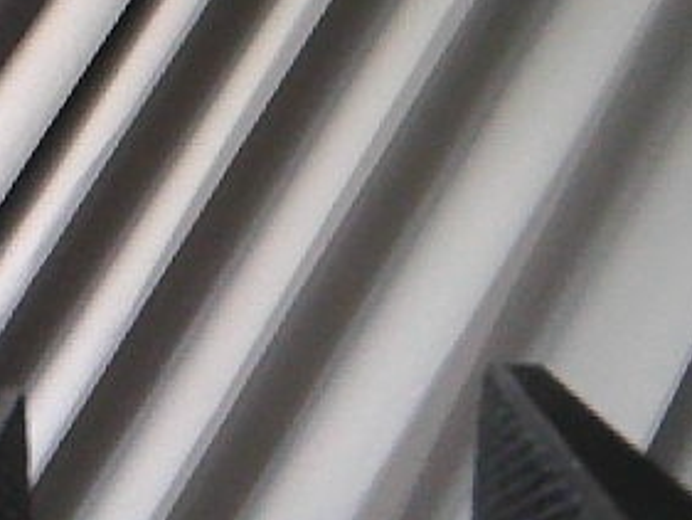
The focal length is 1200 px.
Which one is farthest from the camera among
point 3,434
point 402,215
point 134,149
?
point 402,215

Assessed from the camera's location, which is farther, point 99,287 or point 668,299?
point 668,299

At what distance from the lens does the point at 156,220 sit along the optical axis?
81.7cm

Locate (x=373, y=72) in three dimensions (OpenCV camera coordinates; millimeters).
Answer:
(20, -136, 872)

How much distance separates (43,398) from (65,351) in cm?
3.3

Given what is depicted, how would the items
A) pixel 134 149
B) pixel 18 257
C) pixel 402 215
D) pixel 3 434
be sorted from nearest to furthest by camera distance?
pixel 3 434 → pixel 18 257 → pixel 134 149 → pixel 402 215

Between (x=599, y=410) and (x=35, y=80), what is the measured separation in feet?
1.52

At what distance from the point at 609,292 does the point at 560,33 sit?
7.79 inches

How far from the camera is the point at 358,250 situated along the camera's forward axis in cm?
90.2

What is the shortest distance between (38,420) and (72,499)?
0.07 meters

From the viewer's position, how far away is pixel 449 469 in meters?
0.90

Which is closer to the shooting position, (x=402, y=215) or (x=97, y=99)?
(x=97, y=99)

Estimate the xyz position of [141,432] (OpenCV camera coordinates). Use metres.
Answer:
(-0.141, 0.118, 0.837)

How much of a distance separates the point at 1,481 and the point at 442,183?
0.81 m

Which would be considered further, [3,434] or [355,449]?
[355,449]

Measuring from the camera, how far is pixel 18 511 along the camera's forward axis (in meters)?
0.11

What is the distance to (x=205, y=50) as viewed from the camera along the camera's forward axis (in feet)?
2.79

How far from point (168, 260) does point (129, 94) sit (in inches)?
4.54

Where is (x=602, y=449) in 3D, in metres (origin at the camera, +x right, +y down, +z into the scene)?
(0.021, 0.015, 0.103)

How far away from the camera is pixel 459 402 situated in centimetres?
90.5

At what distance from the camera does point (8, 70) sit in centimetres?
79.2

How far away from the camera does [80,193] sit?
2.608ft

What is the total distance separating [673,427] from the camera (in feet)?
3.08
